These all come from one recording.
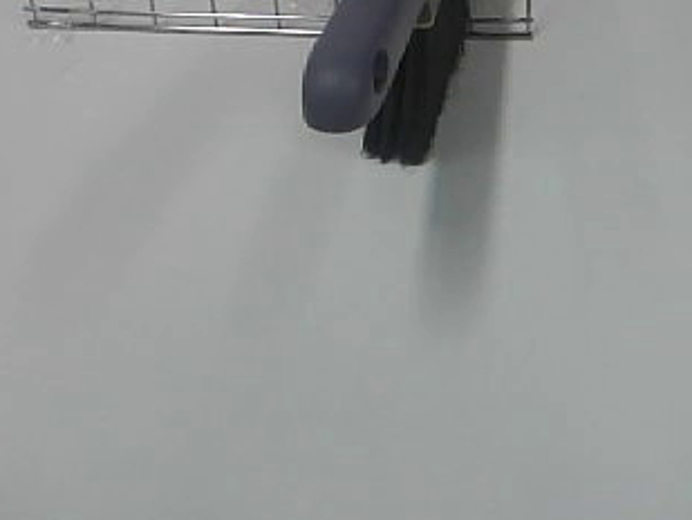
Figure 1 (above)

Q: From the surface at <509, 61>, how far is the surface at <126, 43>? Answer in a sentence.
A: Taking depth into account, the surface at <509, 61> and the surface at <126, 43> are 22.3 cm apart.
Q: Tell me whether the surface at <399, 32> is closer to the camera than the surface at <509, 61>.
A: yes
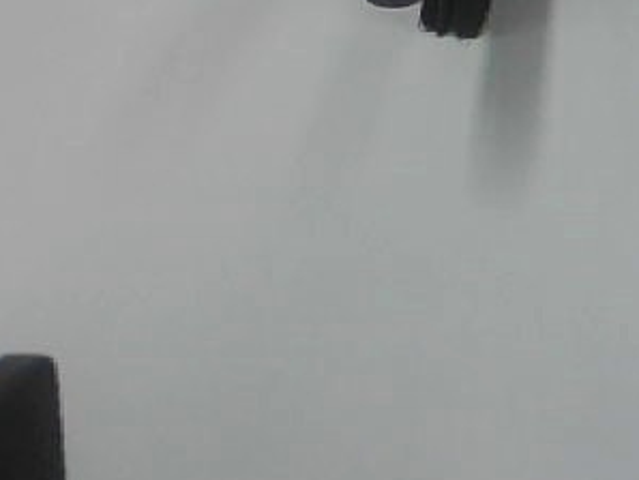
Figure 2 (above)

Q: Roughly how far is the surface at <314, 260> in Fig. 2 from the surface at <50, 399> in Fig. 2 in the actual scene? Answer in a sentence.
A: The actual distance between the surface at <314, 260> in Fig. 2 and the surface at <50, 399> in Fig. 2 is close to 34.3 cm.
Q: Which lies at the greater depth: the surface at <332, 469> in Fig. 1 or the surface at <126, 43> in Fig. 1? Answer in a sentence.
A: Ranking the surface at <332, 469> in Fig. 1 and the surface at <126, 43> in Fig. 1 by depth, the farther comes out as the surface at <126, 43> in Fig. 1.
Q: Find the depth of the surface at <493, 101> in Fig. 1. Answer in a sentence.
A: Along the camera's viewing axis, the surface at <493, 101> in Fig. 1 is 60.4 cm out.
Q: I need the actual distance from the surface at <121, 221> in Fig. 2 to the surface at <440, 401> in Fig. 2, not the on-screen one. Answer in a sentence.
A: The distance from the surface at <121, 221> in Fig. 2 to the surface at <440, 401> in Fig. 2 is 17.2 cm.
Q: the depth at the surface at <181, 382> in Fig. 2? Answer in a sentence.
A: Measured from the camera, the surface at <181, 382> in Fig. 2 is 43.1 cm away.
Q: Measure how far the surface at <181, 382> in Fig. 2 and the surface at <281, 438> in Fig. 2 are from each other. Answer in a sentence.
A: The distance from the surface at <181, 382> in Fig. 2 to the surface at <281, 438> in Fig. 2 is 4.9 cm.
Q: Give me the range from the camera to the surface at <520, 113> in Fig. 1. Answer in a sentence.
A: From where the picture was taken, the surface at <520, 113> in Fig. 1 is about 59.6 cm away.
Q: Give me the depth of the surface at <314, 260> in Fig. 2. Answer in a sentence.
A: From the lens, the surface at <314, 260> in Fig. 2 is about 46.5 cm away.
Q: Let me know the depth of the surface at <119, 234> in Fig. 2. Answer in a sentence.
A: Seen from the camera, the surface at <119, 234> in Fig. 2 lies at a depth of 48.9 cm.
